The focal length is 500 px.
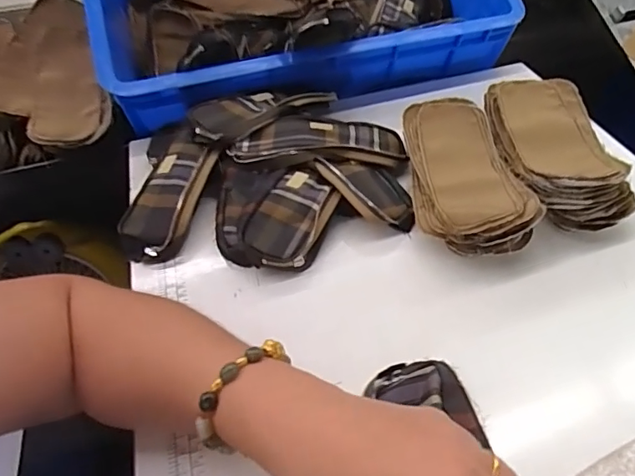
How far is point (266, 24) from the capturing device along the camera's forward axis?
75.2cm

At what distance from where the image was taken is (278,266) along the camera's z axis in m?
0.454

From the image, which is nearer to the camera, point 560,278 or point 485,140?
point 560,278

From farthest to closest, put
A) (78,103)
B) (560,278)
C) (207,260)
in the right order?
1. (78,103)
2. (207,260)
3. (560,278)

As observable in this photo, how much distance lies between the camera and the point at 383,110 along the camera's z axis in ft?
2.091

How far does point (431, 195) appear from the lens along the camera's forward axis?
0.461 metres

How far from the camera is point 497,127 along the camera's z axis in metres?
0.520

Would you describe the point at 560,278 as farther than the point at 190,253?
No

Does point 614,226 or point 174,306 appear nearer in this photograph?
point 174,306

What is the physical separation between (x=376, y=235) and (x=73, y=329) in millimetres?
262

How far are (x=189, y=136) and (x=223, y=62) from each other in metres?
0.096

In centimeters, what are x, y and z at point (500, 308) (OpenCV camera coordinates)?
(15.8, 6.1, 41.8)

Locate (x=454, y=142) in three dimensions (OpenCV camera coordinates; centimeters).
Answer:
(14.2, -9.8, 50.2)

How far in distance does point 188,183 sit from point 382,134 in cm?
20.9

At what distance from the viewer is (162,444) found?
360mm

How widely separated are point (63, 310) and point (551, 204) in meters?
0.388

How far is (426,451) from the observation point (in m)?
0.247

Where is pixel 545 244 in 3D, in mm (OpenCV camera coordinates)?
(209, 6, 440)

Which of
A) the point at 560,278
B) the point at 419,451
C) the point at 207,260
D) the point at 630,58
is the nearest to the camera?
the point at 419,451

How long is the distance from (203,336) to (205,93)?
0.342 meters

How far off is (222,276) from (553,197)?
304 millimetres

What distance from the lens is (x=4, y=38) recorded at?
64.2 cm

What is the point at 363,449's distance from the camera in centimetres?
25.0
